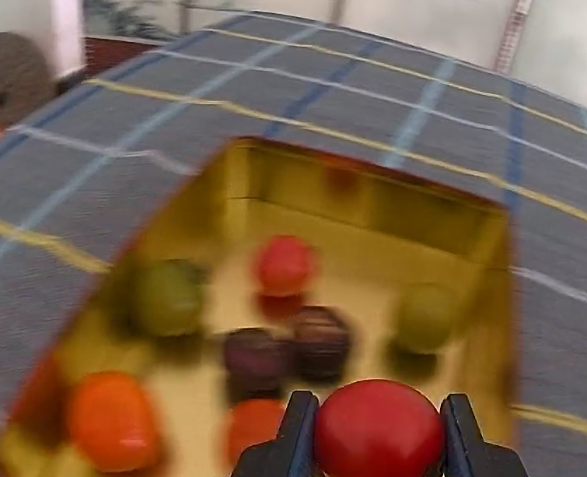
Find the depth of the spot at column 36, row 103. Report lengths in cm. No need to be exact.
146 cm

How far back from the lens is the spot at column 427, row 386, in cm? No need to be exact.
22 cm

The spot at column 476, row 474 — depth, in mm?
75 mm

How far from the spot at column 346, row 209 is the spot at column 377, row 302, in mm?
67 mm

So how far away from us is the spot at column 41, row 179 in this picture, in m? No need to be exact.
0.33 m

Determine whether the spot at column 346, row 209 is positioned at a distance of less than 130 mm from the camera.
no

